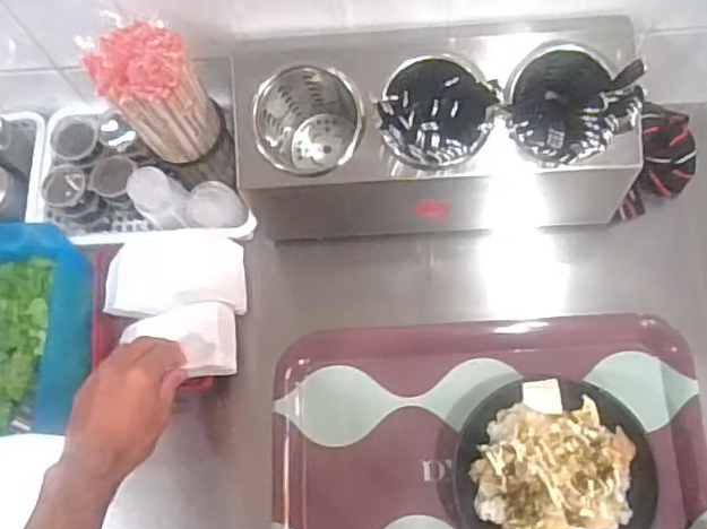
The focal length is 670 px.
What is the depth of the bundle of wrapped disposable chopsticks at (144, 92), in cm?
64.7
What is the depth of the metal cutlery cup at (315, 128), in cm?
69.6
